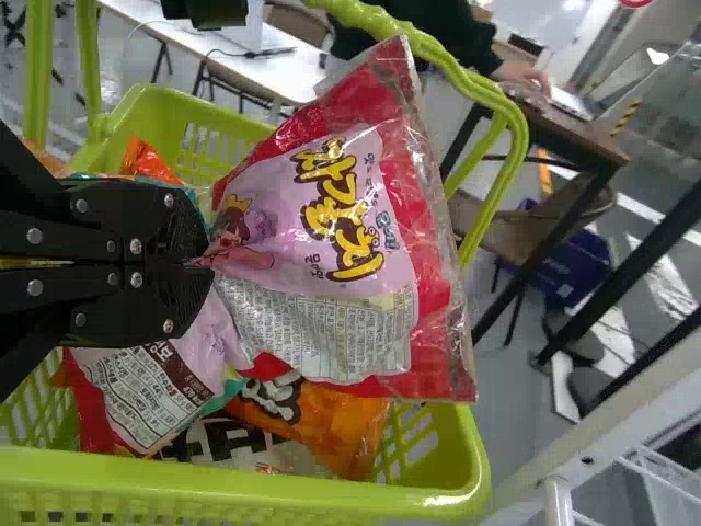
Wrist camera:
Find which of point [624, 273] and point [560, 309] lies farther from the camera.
Point [560, 309]
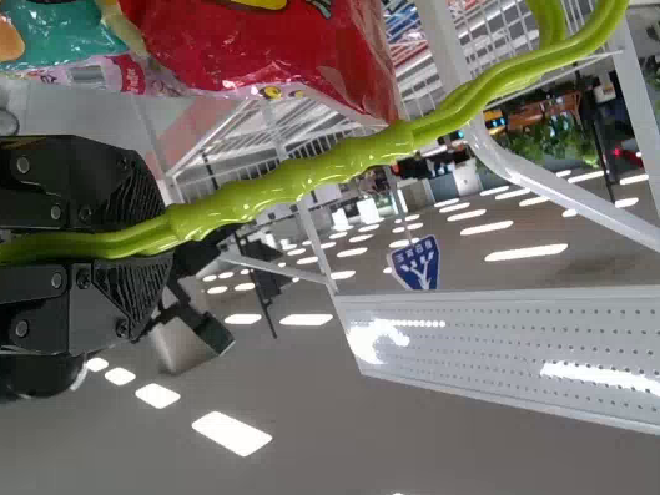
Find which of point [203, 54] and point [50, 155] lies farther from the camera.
Point [203, 54]
